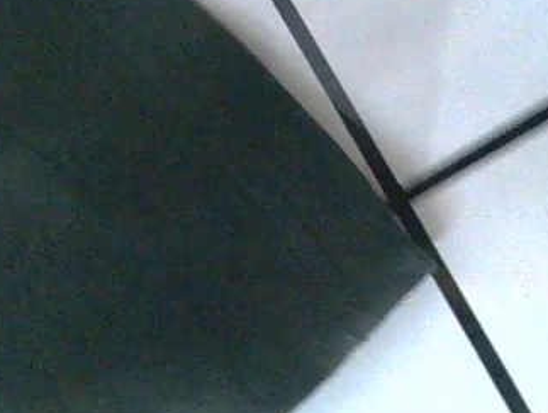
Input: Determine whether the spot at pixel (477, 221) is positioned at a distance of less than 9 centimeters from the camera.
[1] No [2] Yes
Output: 1
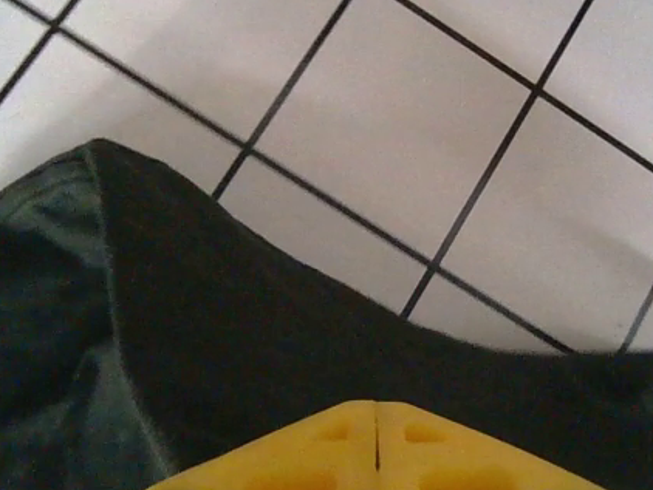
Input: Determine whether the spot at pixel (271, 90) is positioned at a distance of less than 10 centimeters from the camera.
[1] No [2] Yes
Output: 1
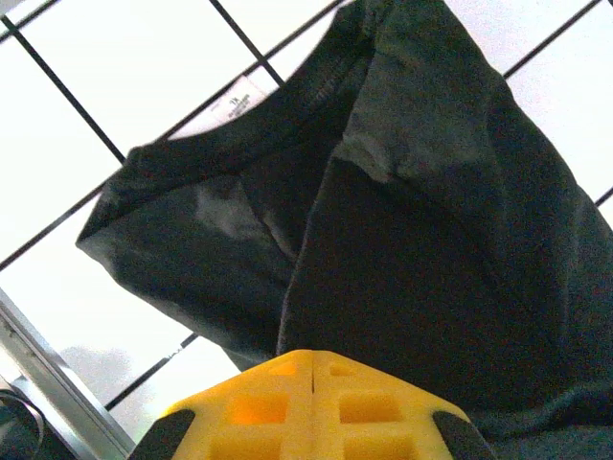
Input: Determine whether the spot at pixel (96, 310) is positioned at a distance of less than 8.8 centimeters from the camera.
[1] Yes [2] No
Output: 2
